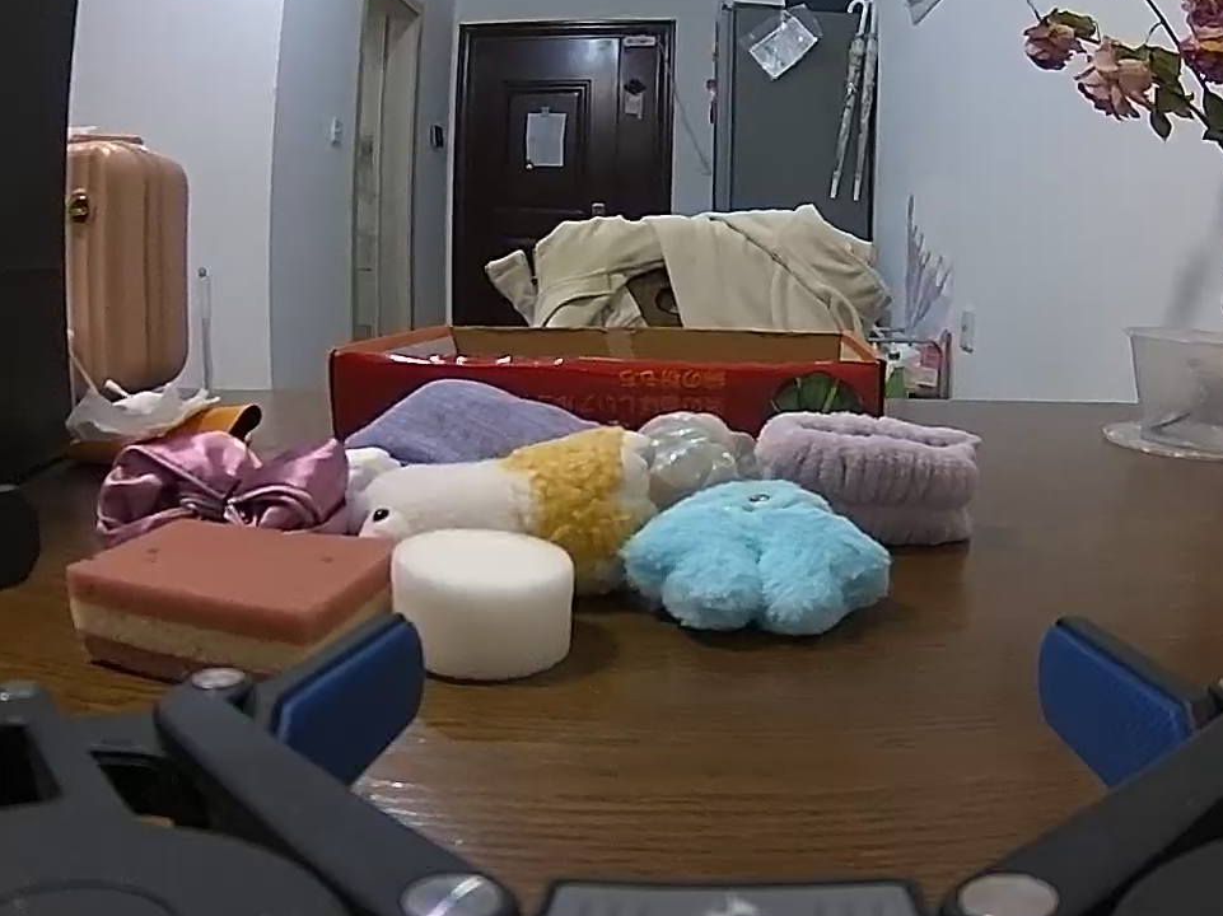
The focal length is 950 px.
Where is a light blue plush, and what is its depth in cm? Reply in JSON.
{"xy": [748, 552], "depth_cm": 32.3}
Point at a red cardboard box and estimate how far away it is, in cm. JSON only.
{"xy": [615, 374], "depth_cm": 52.4}
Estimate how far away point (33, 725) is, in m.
0.064
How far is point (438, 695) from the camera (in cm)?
26.4
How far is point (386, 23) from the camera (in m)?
3.967
